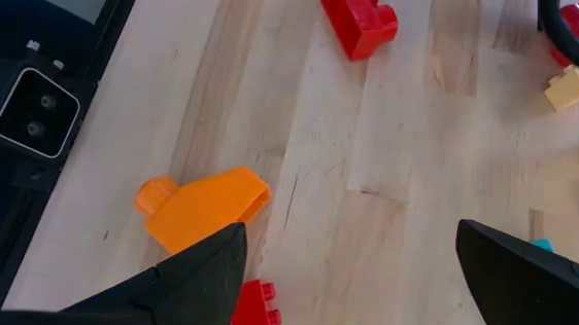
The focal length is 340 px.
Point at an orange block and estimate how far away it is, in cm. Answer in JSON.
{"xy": [189, 211], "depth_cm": 18.8}
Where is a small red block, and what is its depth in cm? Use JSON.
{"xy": [258, 320], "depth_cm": 17.6}
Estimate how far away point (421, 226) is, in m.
0.229
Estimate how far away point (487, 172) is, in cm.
24.4
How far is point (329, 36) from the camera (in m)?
0.265
